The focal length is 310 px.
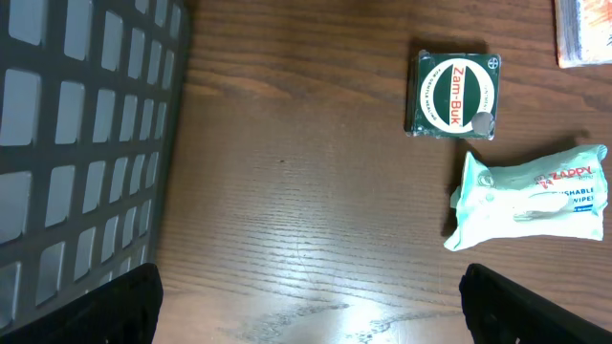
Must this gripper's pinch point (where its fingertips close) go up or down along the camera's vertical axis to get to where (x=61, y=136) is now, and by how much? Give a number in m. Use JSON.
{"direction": "up", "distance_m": 0.049}

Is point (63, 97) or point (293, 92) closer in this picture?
point (63, 97)

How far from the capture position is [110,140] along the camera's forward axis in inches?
6.64

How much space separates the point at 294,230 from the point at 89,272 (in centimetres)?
15.3

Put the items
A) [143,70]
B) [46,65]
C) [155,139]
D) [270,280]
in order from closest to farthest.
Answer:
[46,65] → [143,70] → [155,139] → [270,280]

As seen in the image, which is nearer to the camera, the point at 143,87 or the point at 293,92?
the point at 143,87

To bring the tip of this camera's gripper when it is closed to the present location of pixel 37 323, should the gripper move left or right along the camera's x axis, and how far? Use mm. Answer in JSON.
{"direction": "left", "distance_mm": 55}

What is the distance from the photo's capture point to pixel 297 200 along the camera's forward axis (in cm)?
27.4

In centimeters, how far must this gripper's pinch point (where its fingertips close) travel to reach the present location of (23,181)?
11.2

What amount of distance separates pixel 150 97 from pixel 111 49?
58 millimetres

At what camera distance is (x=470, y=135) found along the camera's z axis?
235 mm

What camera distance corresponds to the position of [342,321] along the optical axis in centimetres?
28.3

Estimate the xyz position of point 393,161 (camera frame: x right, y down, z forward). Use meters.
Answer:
(0.073, -0.009, 0.266)

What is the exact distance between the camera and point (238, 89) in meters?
0.267

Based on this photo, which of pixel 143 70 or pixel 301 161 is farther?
pixel 301 161

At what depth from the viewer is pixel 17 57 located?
10.5 centimetres

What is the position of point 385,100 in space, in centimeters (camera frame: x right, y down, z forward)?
(6.5, -6.0, 26.0)

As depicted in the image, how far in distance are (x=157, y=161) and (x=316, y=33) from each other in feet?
0.544

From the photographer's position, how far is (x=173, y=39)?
0.230 metres

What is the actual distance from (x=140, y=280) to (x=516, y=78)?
0.294m

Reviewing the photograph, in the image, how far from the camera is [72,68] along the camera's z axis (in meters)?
0.129

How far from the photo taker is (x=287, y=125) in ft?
0.878

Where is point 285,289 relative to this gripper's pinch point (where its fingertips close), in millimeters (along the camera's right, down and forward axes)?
(-20, 73, 188)

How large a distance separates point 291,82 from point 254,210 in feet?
0.381

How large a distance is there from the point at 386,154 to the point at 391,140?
0.039 feet

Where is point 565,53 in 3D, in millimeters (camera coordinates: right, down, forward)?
(199, -92, 238)

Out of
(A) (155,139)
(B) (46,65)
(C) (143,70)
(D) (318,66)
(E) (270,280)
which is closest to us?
(B) (46,65)
